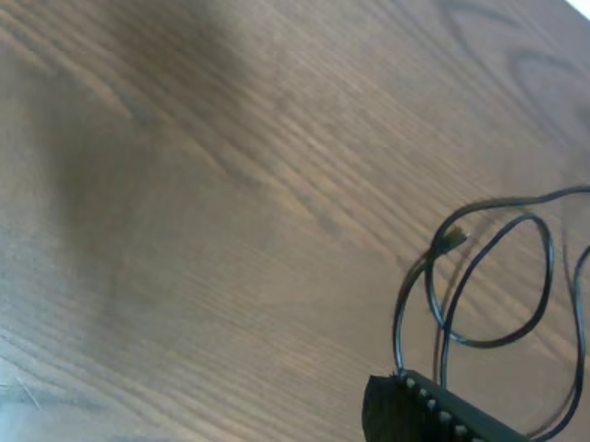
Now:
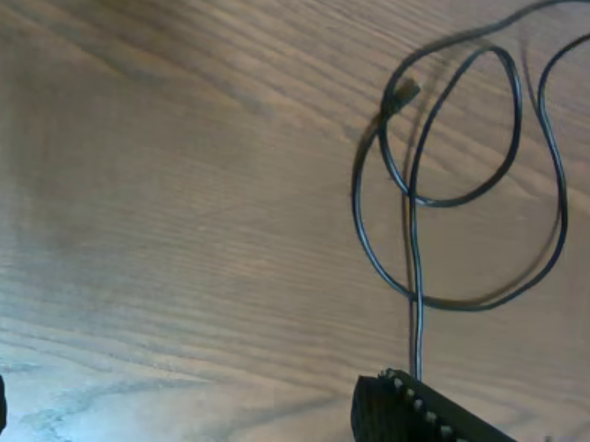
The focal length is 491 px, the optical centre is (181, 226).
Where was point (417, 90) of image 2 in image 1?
[464, 239]
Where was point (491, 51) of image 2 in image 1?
[531, 220]
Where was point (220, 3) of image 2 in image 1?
[314, 133]
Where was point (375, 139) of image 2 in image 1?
[422, 272]
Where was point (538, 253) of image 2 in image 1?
[554, 411]
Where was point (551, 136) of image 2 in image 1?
[578, 306]
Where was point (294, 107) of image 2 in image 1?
[358, 230]
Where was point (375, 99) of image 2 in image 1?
[427, 239]
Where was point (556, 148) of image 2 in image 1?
[580, 317]
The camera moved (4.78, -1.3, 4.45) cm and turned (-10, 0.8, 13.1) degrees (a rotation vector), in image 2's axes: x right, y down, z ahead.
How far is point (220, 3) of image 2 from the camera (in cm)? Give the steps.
In image 1: (314, 133)
Lens distortion: small
Without the rotation = (314, 133) rotated by (10, -0.8, -13.1) degrees = (278, 12)
Disparity in x = 278 − 220 = 58 px
Pixels from centre = 278 − 181 = 97 px
Depth = (focal length × move right − pixels from centre × move ahead) ÷ disparity = (491 × 4.78 − 97 × 4.45) ÷ 58 = (2346.98 − 431.65) ÷ 58 = 1915.33 ÷ 58 = 33.0 cm
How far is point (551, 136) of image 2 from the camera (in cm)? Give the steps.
In image 1: (578, 306)
Lens distortion: too large to triangulate
Depth by eye ≈ 42.4 cm
